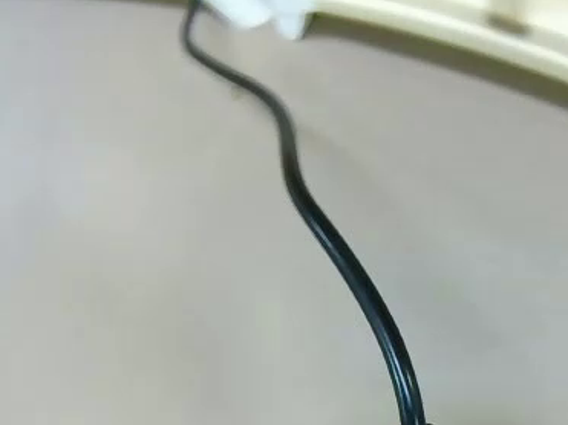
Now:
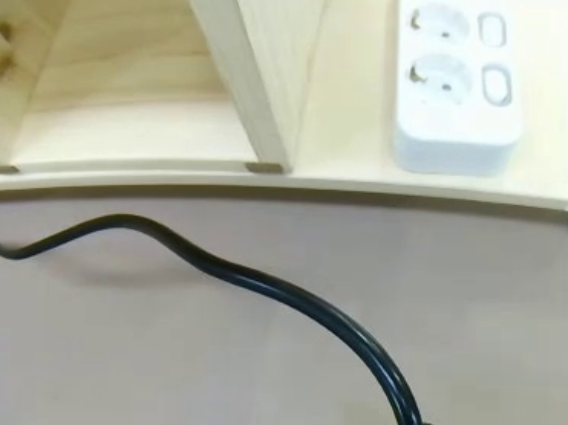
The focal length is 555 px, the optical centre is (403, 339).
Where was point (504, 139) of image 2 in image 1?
out of view
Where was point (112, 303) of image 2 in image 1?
out of view
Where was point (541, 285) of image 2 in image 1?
out of view
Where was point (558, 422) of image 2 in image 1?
out of view
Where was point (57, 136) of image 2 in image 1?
out of view
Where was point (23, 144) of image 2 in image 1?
[547, 5]
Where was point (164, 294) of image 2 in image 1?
out of view
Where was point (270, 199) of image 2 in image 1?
out of view
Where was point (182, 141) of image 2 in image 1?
out of view
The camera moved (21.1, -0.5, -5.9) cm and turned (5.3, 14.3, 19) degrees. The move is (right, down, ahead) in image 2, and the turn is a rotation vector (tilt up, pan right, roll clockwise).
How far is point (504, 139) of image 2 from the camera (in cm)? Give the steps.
Match in image 1: out of view, so can't triangulate
Depth ~ 28.1 cm
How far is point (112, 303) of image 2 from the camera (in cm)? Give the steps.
Match in image 1: out of view, so can't triangulate
Depth ~ 34.7 cm
